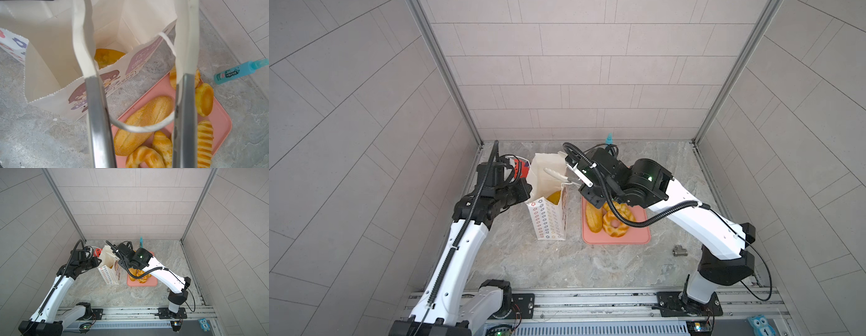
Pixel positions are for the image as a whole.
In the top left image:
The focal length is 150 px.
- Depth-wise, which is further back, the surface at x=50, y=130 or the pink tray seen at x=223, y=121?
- The pink tray seen at x=223, y=121.
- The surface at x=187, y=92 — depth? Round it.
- ~8 cm.
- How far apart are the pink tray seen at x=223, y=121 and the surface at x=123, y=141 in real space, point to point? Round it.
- ~34 cm.
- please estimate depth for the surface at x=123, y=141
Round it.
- ~38 cm.
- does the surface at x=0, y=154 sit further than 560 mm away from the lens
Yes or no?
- No.
